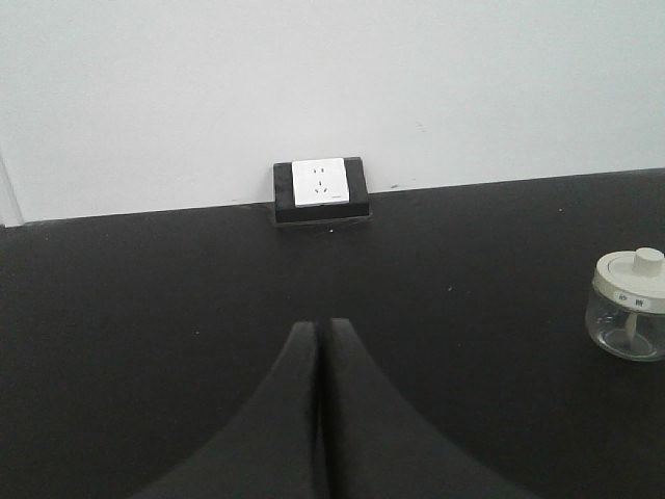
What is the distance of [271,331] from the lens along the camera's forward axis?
55.4cm

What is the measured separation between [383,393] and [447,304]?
51.4cm

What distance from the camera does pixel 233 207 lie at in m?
0.857

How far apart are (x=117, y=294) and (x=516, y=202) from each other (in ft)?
1.958

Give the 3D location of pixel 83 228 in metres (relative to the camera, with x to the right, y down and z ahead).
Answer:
(-0.378, 0.004, 0.820)

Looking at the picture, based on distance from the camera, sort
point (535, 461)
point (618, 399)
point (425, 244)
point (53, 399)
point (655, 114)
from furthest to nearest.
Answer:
point (655, 114) → point (425, 244) → point (53, 399) → point (618, 399) → point (535, 461)

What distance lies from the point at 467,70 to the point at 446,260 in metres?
0.322

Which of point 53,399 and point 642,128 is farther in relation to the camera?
point 642,128

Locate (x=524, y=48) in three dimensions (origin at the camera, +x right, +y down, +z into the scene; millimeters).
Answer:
(313, -272, 782)

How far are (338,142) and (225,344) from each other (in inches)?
16.32

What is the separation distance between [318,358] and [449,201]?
756mm

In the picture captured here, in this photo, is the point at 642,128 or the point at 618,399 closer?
the point at 618,399

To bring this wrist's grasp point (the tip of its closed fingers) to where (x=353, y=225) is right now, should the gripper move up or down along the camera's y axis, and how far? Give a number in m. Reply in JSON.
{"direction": "up", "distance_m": 0.031}

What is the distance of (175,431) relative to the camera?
44.0cm

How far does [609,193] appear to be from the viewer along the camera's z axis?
0.803 m

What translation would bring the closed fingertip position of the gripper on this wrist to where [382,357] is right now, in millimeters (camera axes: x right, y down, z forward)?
(63, 100, 385)

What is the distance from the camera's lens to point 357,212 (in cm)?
78.8

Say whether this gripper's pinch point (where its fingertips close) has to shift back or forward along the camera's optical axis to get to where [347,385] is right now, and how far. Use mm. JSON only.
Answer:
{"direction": "back", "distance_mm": 34}

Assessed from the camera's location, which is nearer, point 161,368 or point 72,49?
point 161,368

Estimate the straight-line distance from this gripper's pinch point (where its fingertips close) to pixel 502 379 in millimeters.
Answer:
400

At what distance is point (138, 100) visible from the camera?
0.780 metres

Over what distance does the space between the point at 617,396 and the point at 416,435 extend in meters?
0.458

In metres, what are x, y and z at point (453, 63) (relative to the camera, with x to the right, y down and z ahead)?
(0.206, -0.250, 0.786)

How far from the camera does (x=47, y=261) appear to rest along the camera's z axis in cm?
72.6

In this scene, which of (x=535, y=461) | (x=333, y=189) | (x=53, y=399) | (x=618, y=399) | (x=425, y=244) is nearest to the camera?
(x=535, y=461)

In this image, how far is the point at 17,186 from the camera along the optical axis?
0.824 m

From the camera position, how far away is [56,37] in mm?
732
